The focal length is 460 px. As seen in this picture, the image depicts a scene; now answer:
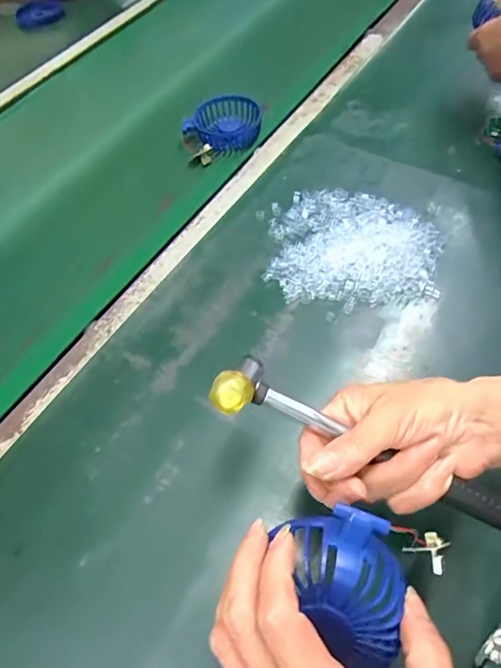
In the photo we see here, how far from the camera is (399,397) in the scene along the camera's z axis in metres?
0.276

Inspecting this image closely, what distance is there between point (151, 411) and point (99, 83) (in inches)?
27.17

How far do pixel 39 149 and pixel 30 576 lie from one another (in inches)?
25.08

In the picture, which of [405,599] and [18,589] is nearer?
[405,599]

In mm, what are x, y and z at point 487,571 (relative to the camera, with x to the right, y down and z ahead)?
(169, 170, 328)

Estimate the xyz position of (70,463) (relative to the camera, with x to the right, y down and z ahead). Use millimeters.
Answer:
(-150, 107, 382)

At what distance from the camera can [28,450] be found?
1.290ft

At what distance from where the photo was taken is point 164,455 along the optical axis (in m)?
0.384

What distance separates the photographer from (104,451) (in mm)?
387

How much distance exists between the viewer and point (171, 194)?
72.4 cm

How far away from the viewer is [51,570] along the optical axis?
34.5 cm

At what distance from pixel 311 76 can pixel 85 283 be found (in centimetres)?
68.3

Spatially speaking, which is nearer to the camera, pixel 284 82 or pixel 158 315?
pixel 158 315

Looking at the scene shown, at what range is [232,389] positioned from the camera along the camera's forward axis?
0.888 feet

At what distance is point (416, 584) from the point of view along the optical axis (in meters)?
0.333

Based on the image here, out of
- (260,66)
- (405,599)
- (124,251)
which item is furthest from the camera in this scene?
(260,66)

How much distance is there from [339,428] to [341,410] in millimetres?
15

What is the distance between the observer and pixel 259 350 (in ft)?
1.421

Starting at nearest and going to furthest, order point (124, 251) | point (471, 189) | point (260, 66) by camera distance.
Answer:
point (471, 189), point (124, 251), point (260, 66)

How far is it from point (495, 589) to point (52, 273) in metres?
0.740

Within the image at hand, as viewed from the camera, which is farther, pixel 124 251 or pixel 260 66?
pixel 260 66

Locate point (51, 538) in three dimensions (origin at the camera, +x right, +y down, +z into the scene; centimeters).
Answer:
(-15.4, 15.8, 35.7)

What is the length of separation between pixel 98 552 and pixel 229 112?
560 millimetres
